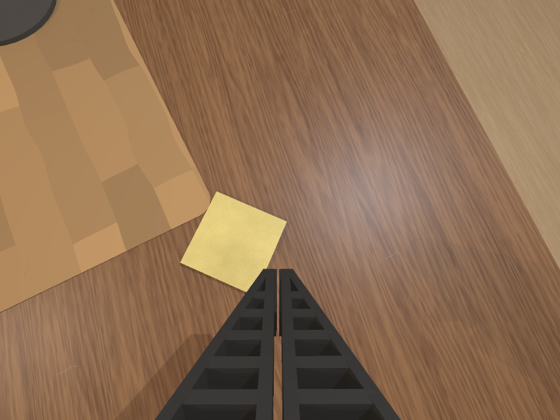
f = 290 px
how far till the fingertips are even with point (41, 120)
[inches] ~5.3 inches
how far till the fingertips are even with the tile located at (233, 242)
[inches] ~3.2 inches
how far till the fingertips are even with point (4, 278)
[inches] ~2.4 inches
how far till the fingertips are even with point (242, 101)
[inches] ~6.1 inches
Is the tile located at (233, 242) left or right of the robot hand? left
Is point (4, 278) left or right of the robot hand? left
